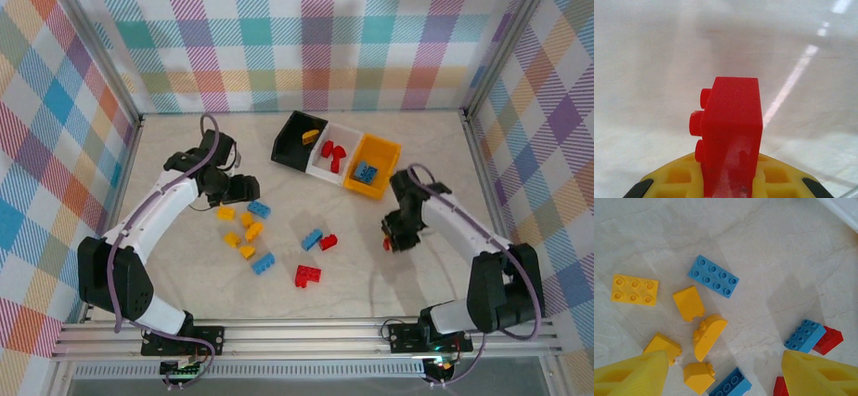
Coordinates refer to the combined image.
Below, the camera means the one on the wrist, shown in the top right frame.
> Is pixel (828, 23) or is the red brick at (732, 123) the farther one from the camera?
pixel (828, 23)
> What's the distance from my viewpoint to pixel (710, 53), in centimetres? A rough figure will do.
12
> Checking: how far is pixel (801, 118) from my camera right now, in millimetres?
144
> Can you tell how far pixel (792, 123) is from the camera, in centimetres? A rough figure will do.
15
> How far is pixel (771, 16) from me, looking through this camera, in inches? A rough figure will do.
4
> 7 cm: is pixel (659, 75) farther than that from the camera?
yes
